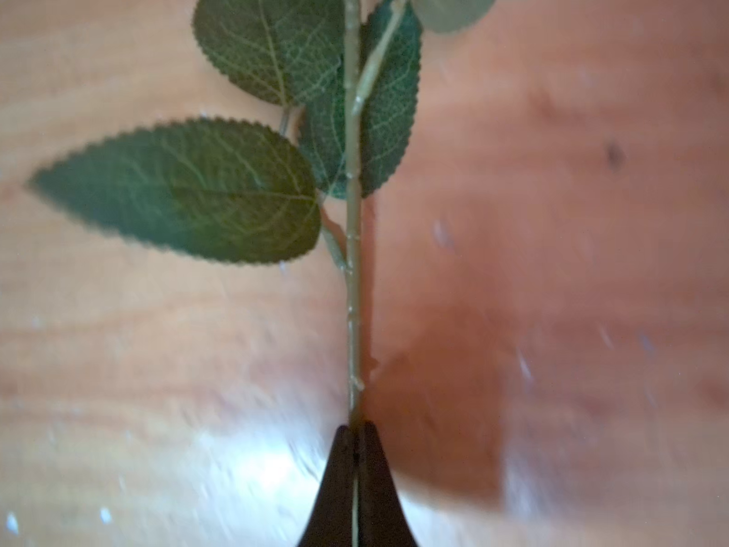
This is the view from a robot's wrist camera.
1. Which one is less deep in the scene, the point at x=380, y=185 or the point at x=68, y=281?
Comparing the point at x=380, y=185 with the point at x=68, y=281, the nearer to the camera is the point at x=380, y=185.
2. Which is nearest the camera out of the point at x=75, y=323 and the point at x=585, y=328?
Looking at the point at x=75, y=323 and the point at x=585, y=328, the camera sits closer to the point at x=585, y=328.
3. Depth of the point at x=161, y=286 from the viewer? No need to be exact.
The point at x=161, y=286 has a depth from the camera of 11 centimeters.
4. How far into the scene is the point at x=390, y=404, counting from the camera? No need to be exact.
The range from the camera to the point at x=390, y=404 is 10 centimeters.
5. Where along the depth axis is the point at x=240, y=286, counting from the camera? No need to be exact.
Along the camera's viewing axis, the point at x=240, y=286 is 10 centimeters out.
6. What is the direct line distance between the point at x=75, y=323 and the point at x=380, y=185? No need to be exact.
Measured point to point, the point at x=75, y=323 and the point at x=380, y=185 are 13 centimeters apart.
7. dist the point at x=585, y=328 to the point at x=240, y=286? No need to be exact.
The segment joining the point at x=585, y=328 and the point at x=240, y=286 has a length of 10 centimeters.
